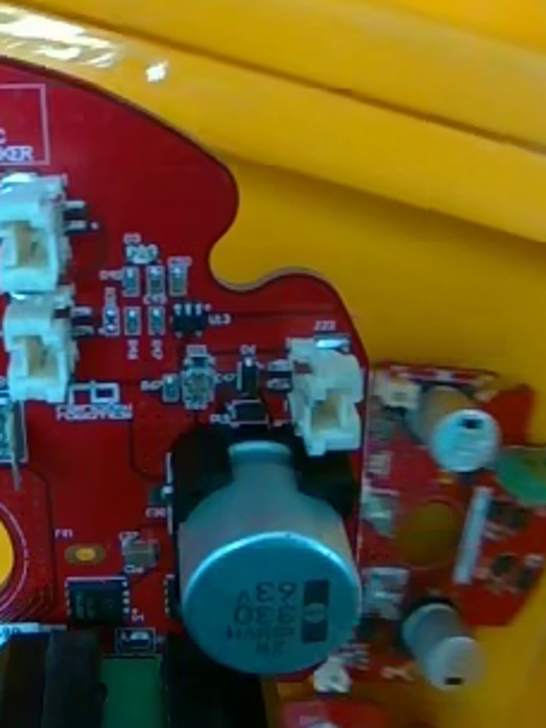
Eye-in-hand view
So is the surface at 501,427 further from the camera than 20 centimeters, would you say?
yes

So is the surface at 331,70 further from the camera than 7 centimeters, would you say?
yes

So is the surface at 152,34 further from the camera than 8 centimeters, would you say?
yes

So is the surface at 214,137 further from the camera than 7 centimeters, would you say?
yes

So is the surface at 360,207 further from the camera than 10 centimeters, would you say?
yes

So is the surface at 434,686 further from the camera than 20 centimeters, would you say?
yes

